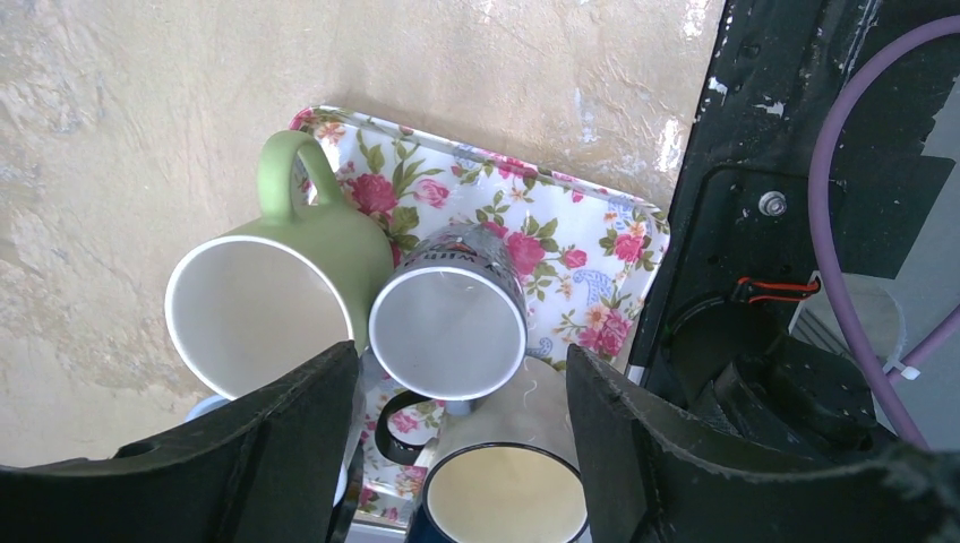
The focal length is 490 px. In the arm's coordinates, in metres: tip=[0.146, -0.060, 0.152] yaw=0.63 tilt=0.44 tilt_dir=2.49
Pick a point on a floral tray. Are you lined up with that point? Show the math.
Floral tray: at (584, 234)
Spot straight below the gripper: (486, 274)
Offset right in the picture ≈ 0.046 m
Offset up in the picture ≈ -0.006 m (measured parallel to the ground, though from here the point appears above the landing spot)
Picture right, in the arm's axes = (cos(yaw), sin(yaw)) = (cos(0.63), sin(0.63)) = (0.808, 0.589)
Picture up, in the arm's axes = (-sin(yaw), cos(yaw)) = (-0.589, 0.808)
Move = offset right * picture right + offset up * picture up = 0.046 * (0.808, 0.589) + (-0.006) * (-0.589, 0.808) = (0.041, 0.022) m
New position = tip + move = (0.146, -0.060) + (0.041, 0.022) = (0.187, -0.038) m
Distance to move = sqrt(0.041^2 + 0.022^2) = 0.047 m
Lined up (within 0.02 m)? 0.047 >= 0.02, so no
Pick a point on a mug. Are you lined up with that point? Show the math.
Mug: at (245, 294)
Spot straight below the gripper: (486, 274)
Offset right in the picture ≈ -0.108 m
Offset up in the picture ≈ -0.014 m
Picture right, in the arm's axes = (cos(yaw), sin(yaw)) = (cos(0.63), sin(0.63)) = (0.808, 0.589)
Picture up, in the arm's axes = (-sin(yaw), cos(yaw)) = (-0.589, 0.808)
Move = offset right * picture right + offset up * picture up = -0.108 * (0.808, 0.589) + (-0.014) * (-0.589, 0.808) = (-0.079, -0.075) m
New position = tip + move = (0.146, -0.060) + (-0.079, -0.075) = (0.067, -0.135) m
Distance to move = sqrt((-0.079)^2 + (-0.075)^2) = 0.109 m
Lined up (within 0.02 m)? 0.109 >= 0.02, so no
